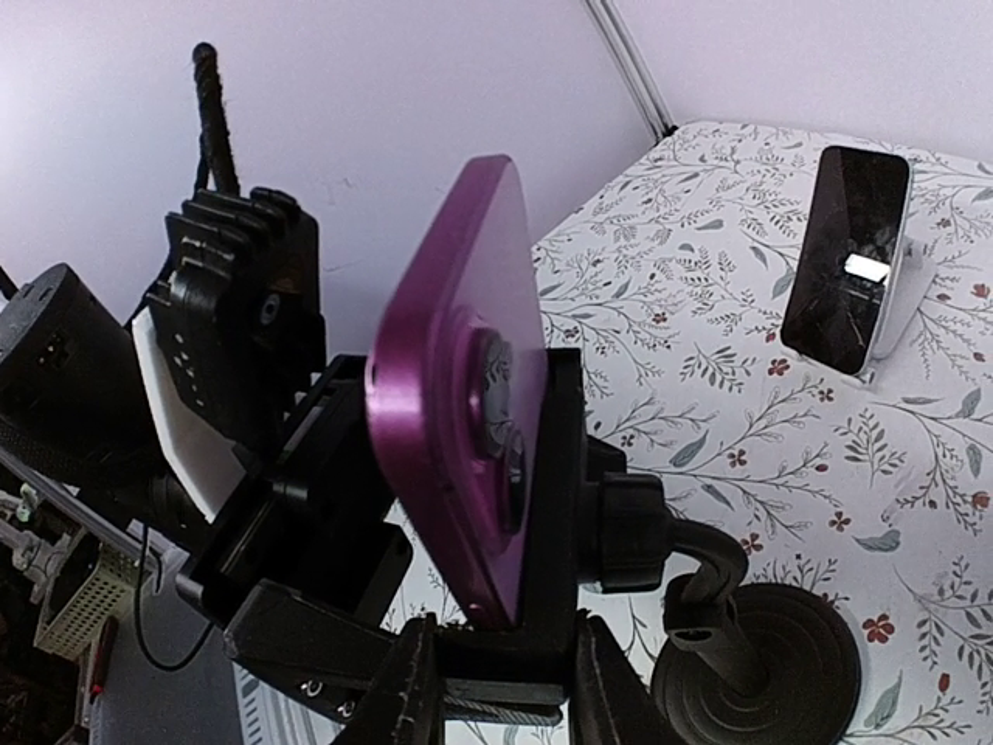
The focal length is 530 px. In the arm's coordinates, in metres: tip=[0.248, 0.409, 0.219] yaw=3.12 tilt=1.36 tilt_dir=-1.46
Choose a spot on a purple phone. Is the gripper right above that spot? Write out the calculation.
Purple phone: at (456, 368)
Where the gripper would land: (506, 640)
Gap right in the picture ≈ 0.030 m, ignoring height (the point only appears left of the landing spot because of the viewpoint)
Gap up in the picture ≈ 0.006 m
Picture right, in the arm's axes = (cos(yaw), sin(yaw)) = (cos(3.12), sin(3.12)) = (-1.000, 0.022)
Picture up, in the arm's axes = (-sin(yaw), cos(yaw)) = (-0.022, -1.000)
Move = gap right · picture right + gap up · picture up = 0.030 · (-1.000, 0.022) + 0.006 · (-0.022, -1.000) = (-0.030, -0.005) m
Target = tip + move = (0.248, 0.409) + (-0.030, -0.005) = (0.218, 0.404) m
Length of the move = √((-0.030)² + (-0.005)²) = 0.030 m
Lined up (within 0.02 m)? 0.030 ≥ 0.02, so no
